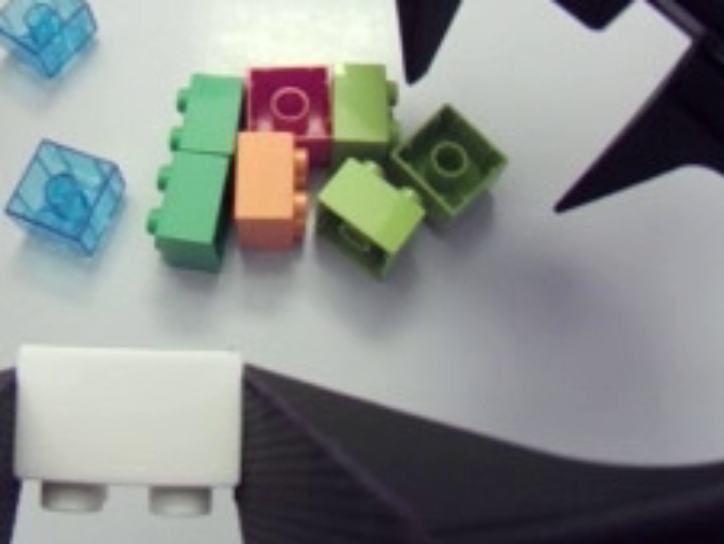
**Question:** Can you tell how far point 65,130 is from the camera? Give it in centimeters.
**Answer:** About 26.8 cm

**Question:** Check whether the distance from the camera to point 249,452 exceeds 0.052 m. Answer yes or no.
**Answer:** Yes

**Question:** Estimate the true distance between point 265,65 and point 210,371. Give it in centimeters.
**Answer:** About 21.0 cm

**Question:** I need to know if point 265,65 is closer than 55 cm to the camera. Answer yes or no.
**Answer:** Yes

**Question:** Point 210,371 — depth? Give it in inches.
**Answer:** About 3.9 in

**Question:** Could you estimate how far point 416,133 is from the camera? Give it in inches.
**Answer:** About 10.0 in

